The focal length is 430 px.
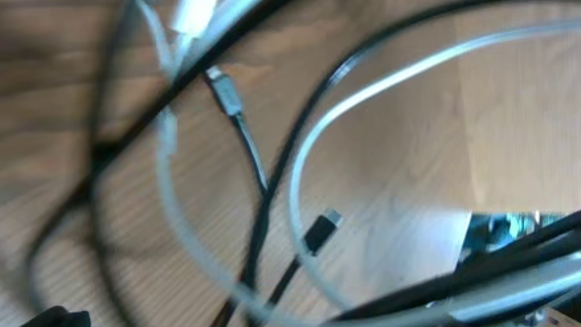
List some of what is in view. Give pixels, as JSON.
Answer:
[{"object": "white cable", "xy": [389, 80]}]

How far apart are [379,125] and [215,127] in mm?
265

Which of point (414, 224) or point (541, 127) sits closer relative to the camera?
point (414, 224)

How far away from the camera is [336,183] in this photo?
0.368 m

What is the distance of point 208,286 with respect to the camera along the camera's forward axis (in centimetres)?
22.3

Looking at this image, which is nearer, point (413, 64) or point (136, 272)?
point (136, 272)

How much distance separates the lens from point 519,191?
91.1cm

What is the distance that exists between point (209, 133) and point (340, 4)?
8.72 inches

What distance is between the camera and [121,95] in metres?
0.181

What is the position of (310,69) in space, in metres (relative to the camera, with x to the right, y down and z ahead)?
(0.014, -0.072, 0.336)

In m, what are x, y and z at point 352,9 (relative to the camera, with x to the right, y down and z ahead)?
(0.057, -0.143, 0.416)

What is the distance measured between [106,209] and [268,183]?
4.83 inches

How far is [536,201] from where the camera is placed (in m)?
0.905

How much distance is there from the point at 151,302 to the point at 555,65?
82.4 centimetres

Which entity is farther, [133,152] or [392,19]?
[392,19]

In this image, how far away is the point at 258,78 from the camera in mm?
274

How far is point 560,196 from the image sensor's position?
2.891ft

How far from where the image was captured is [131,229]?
182mm
